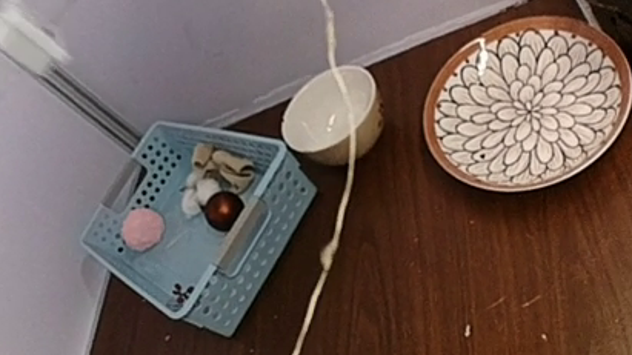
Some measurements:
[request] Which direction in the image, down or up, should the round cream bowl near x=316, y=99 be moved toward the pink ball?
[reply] down
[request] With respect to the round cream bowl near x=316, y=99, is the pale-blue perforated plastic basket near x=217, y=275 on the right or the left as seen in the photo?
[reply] left
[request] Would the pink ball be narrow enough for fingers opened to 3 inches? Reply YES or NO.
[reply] YES
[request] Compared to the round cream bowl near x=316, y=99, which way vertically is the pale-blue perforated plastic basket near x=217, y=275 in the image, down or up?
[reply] down
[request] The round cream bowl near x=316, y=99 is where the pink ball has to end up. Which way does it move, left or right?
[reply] right
